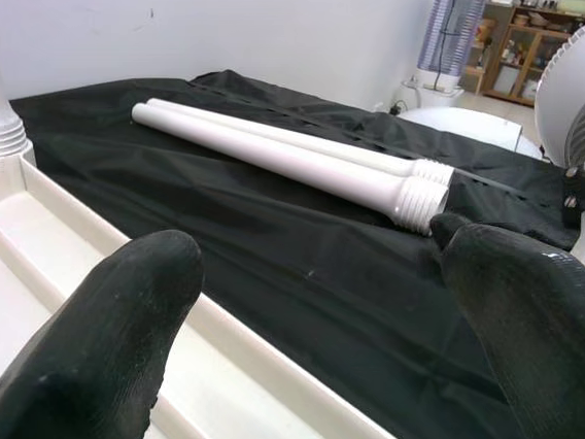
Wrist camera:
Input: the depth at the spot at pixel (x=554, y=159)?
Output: 544 millimetres
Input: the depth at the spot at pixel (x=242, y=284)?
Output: 263 millimetres
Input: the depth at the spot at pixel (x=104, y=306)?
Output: 64 millimetres
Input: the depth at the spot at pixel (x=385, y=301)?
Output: 263 millimetres
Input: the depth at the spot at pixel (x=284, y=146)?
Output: 406 millimetres
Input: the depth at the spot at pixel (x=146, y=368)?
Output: 71 millimetres
